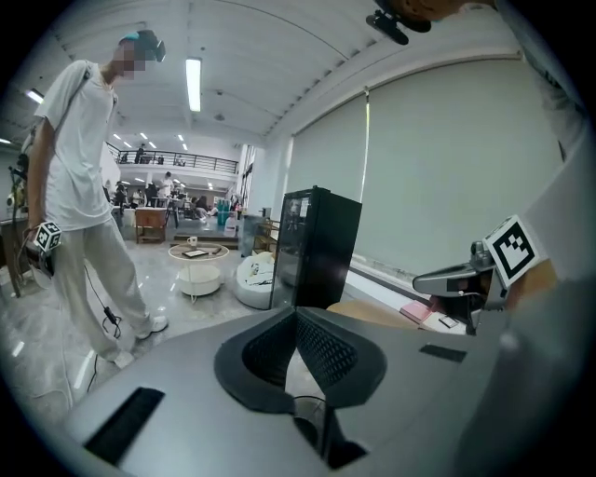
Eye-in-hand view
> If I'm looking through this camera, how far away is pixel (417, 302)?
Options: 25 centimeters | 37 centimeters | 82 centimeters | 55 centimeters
82 centimeters
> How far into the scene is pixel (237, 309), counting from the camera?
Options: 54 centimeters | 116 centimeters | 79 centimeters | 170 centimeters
116 centimeters
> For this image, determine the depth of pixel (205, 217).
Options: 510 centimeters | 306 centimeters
510 centimeters
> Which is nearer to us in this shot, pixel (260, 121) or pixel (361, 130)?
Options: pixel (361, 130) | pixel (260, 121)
pixel (361, 130)
